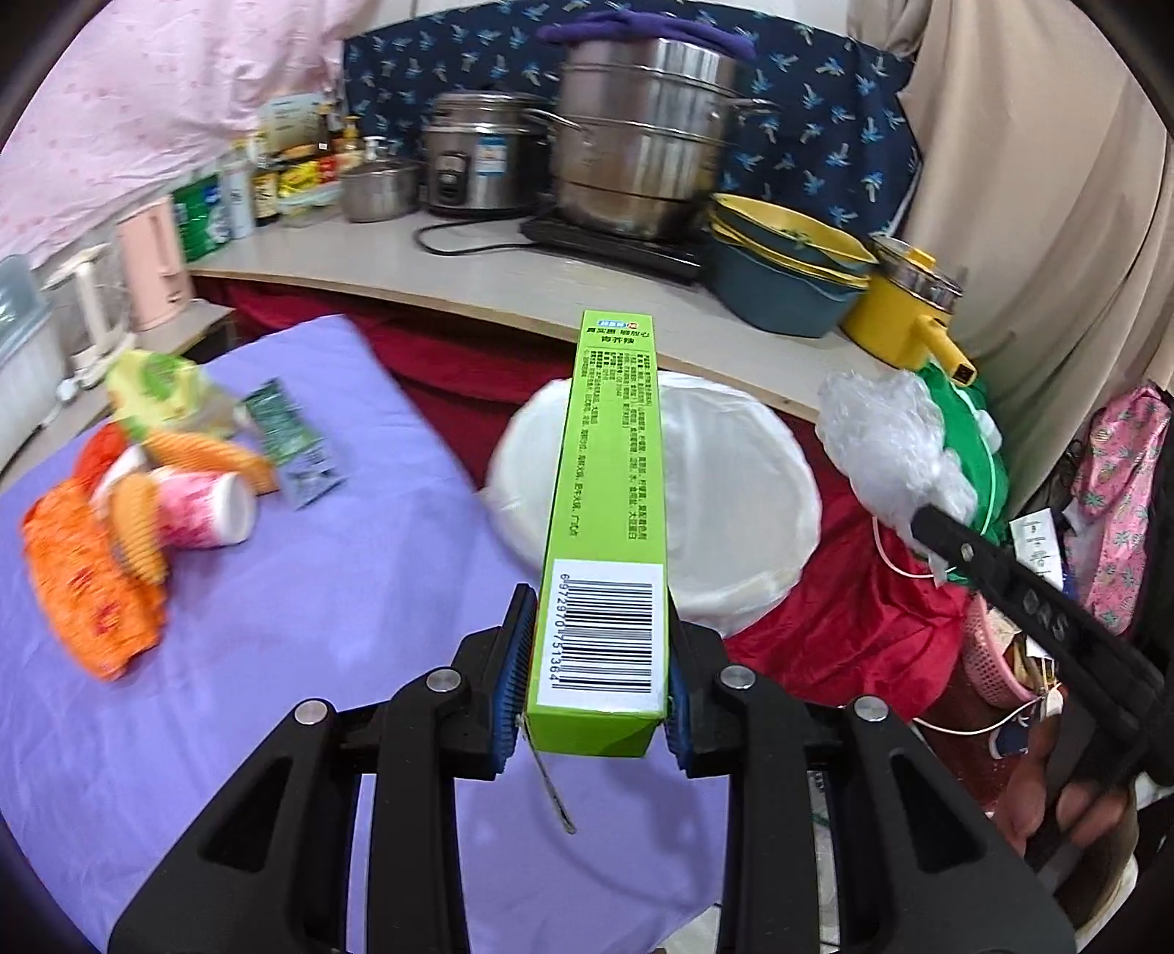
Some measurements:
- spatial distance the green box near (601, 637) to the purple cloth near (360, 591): 9.3 inches.
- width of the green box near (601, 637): 1.0 inches.
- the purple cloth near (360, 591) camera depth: 10.3 inches.
